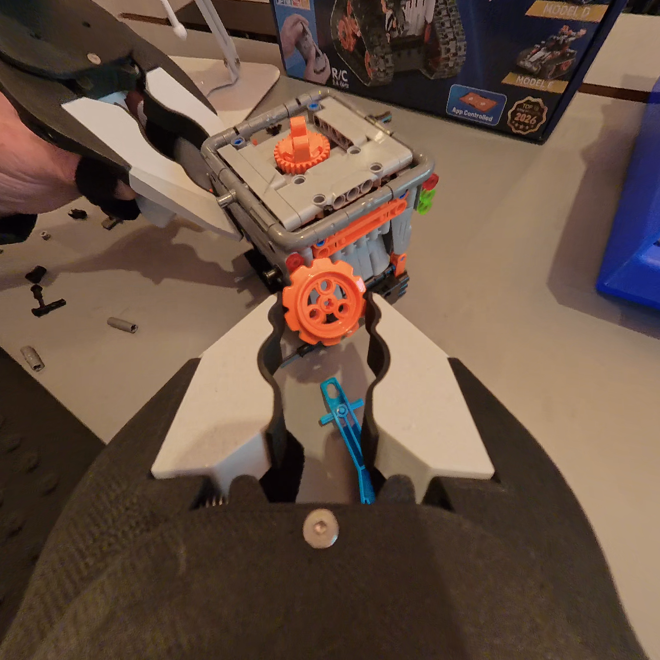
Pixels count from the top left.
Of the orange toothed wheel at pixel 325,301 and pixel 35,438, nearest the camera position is the orange toothed wheel at pixel 325,301.
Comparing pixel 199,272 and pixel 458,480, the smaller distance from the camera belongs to pixel 458,480.
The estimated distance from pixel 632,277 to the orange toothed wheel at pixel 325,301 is 17.8 cm.
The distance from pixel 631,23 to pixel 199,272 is 56.0 cm.
